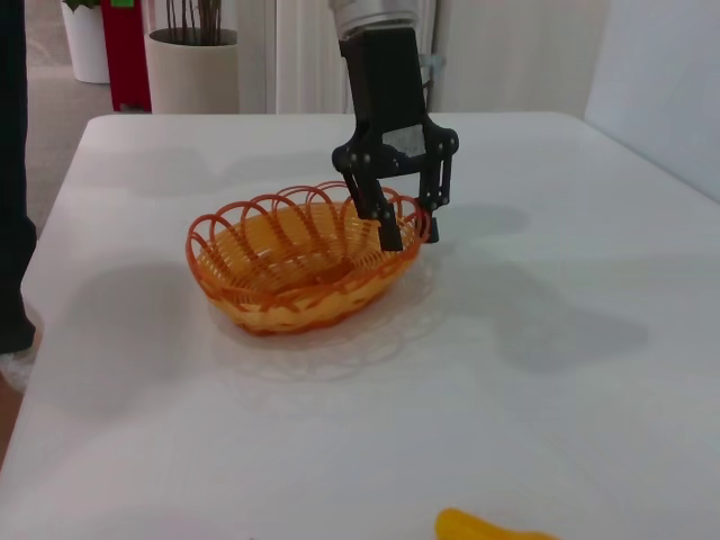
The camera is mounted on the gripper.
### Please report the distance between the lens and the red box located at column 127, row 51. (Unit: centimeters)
267.5 centimeters

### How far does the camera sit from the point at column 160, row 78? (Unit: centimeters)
226.6 centimeters

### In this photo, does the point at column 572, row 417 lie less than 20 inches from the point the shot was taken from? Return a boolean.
True

